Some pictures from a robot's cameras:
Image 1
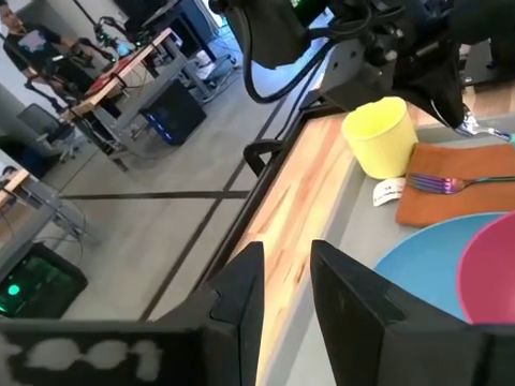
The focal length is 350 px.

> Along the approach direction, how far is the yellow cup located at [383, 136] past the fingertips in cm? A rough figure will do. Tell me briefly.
34cm more.
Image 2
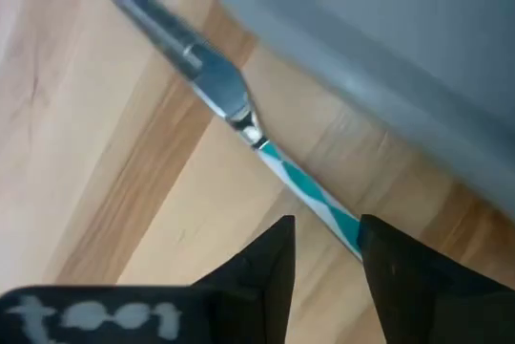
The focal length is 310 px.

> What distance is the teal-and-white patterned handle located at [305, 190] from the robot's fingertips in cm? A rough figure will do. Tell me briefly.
2cm away.
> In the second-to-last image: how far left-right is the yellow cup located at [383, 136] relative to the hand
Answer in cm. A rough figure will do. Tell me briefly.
About 15cm to the right, I think.
